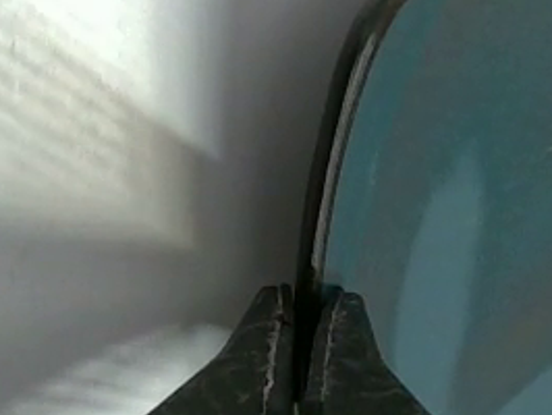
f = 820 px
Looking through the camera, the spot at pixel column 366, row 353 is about 10.8cm away.
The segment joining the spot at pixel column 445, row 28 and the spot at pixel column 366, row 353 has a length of 7.1cm.
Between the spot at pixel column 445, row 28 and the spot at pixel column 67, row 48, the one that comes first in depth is the spot at pixel column 67, row 48.
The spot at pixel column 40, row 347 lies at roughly 12.6cm from the camera.
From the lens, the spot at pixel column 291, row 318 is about 12.6cm away.
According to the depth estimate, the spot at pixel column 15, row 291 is 12.0cm from the camera.
